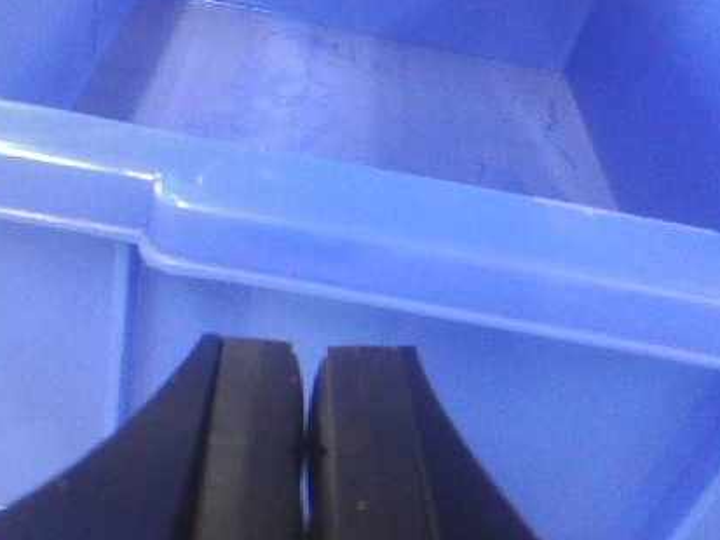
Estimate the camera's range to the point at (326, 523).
3.3 inches
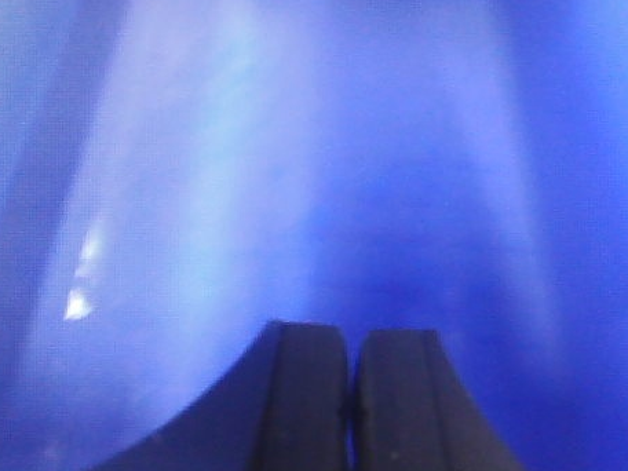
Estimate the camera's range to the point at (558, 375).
14.1 inches
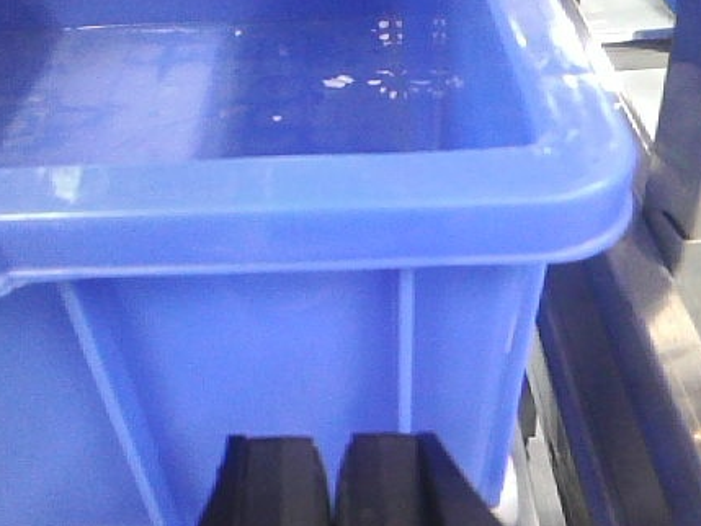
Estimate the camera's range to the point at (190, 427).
7.8 inches
